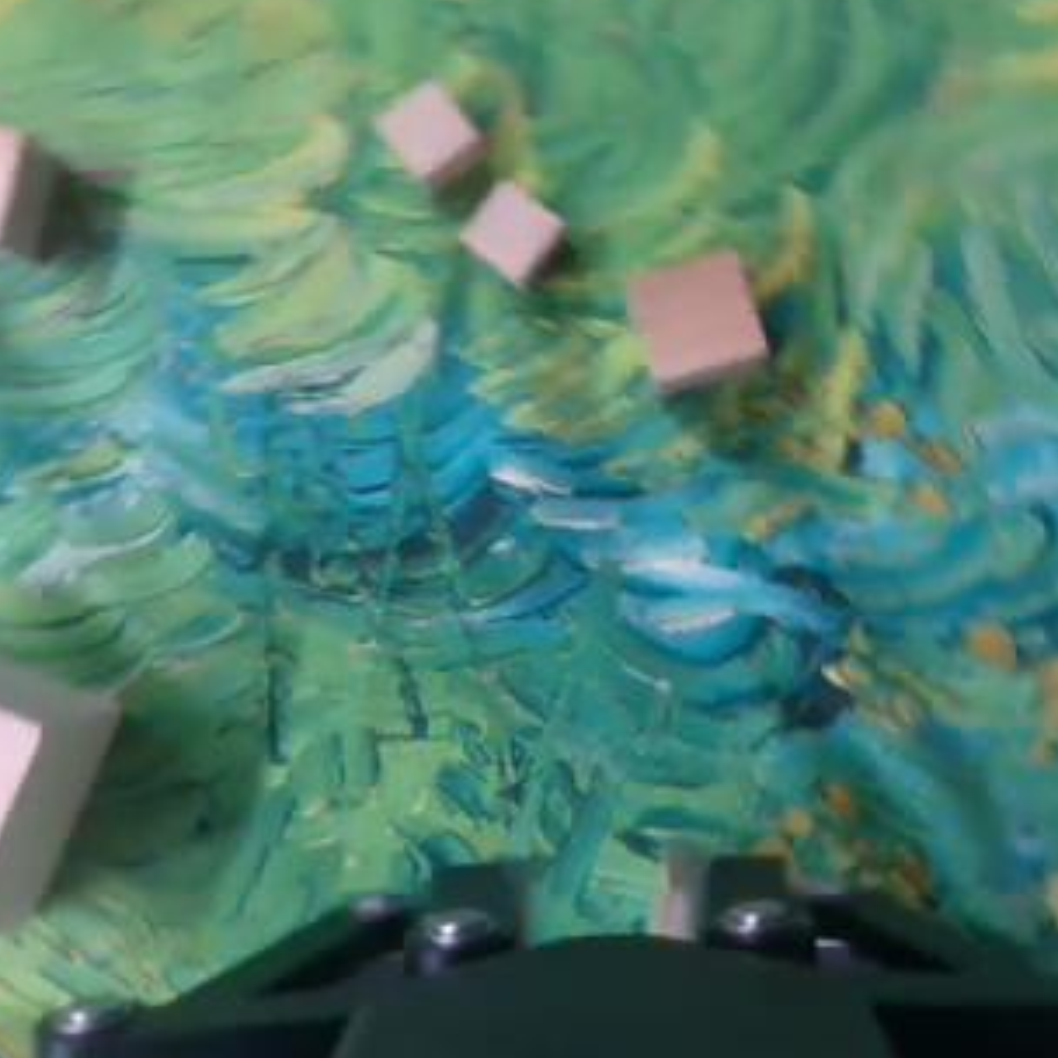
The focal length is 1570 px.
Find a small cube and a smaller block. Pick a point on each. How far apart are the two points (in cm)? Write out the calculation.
Small cube: at (690, 304), depth ≈ 40.4 cm
Smaller block: at (513, 234), depth ≈ 41.5 cm
Offset across the image ≈ 5.0 cm
Depth offset = 41.5 − 40.4 = 1.1 cm
Straight-line distance = √(offset across the image² + depth offset²) = √(5.0² + 1.1²) = 5.1 cm
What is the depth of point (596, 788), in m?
0.421
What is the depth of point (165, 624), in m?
0.424
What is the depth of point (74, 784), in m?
0.403
